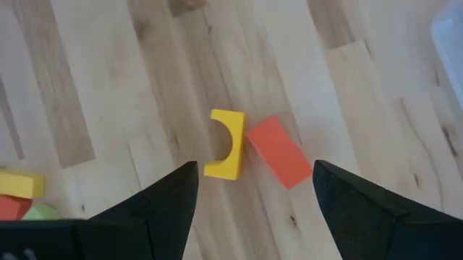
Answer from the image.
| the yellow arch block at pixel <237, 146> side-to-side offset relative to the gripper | 0.007 metres left. |
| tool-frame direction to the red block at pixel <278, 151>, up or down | Down. |
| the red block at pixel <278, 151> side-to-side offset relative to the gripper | 0.028 metres right. |
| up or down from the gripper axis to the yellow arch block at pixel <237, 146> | Down. |
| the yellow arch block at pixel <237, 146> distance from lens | 0.209 metres. |
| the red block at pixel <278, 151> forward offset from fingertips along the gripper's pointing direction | 0.088 metres. |
